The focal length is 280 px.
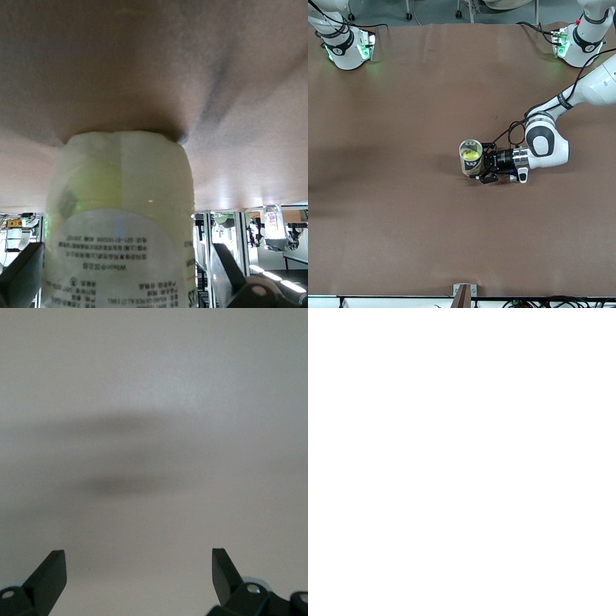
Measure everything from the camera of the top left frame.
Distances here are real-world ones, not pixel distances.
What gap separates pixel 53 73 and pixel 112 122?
0.137ft

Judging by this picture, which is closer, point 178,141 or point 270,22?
point 270,22

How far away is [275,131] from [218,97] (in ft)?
0.180

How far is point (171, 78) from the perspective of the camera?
8.2 cm

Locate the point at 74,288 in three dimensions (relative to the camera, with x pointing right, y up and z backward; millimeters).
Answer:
(-30, -50, -105)

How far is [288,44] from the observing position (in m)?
0.067

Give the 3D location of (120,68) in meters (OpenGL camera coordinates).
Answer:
(-0.009, 0.023, -0.075)

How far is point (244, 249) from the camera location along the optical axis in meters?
1.299

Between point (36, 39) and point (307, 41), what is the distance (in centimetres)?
6.2

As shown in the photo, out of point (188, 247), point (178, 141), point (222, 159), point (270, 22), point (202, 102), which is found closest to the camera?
point (270, 22)

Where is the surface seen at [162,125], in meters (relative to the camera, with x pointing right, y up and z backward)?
(0.004, 0.012, -0.122)

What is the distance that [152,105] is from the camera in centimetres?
10.0

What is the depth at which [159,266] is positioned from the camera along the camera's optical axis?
10.8 centimetres

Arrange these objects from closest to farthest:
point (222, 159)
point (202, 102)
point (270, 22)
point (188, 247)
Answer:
point (270, 22) < point (202, 102) < point (188, 247) < point (222, 159)

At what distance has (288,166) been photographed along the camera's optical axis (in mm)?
230

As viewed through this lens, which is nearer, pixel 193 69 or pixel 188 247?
pixel 193 69

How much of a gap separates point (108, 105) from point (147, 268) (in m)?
0.062

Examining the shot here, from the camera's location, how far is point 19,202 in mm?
604

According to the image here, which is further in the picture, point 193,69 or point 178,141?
point 178,141

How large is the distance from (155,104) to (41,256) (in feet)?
0.334

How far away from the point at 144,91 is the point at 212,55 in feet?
0.086

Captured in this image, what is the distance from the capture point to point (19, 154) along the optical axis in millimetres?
166

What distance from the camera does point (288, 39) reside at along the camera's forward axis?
65mm
